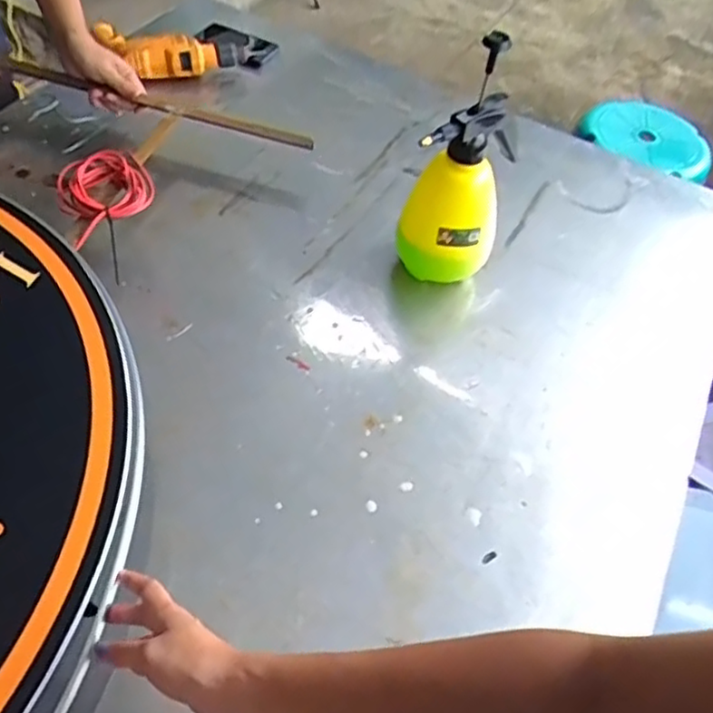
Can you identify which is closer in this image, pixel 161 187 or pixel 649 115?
pixel 161 187

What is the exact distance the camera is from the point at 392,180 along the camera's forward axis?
48.83 inches

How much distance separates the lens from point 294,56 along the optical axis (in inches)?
57.46

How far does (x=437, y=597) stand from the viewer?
725 mm

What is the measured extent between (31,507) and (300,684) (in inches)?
11.51

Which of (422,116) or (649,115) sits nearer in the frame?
(422,116)

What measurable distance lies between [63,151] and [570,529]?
1006 millimetres

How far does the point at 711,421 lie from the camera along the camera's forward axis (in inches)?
69.03

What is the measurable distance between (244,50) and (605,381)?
3.134 ft

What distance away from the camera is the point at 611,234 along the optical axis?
119.8cm

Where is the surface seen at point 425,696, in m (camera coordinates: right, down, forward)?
(0.042, 0.207, 0.410)

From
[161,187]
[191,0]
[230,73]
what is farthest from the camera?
[191,0]

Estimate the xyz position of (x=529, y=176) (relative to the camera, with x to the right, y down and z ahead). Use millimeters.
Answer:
(340, -354, 1324)

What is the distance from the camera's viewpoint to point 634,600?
73.5 cm

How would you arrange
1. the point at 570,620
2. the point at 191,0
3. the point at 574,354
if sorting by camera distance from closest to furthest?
the point at 570,620
the point at 574,354
the point at 191,0

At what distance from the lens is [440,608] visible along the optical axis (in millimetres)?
716

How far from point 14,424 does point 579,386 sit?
70.1 centimetres

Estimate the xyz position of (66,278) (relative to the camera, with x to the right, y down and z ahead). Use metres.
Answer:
(-0.322, -0.086, 0.748)

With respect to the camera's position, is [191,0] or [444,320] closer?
[444,320]

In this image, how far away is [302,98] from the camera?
1.480 meters

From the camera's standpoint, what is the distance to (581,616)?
2.321ft

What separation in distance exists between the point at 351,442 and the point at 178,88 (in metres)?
0.883

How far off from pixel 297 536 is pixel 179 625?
28.1 cm
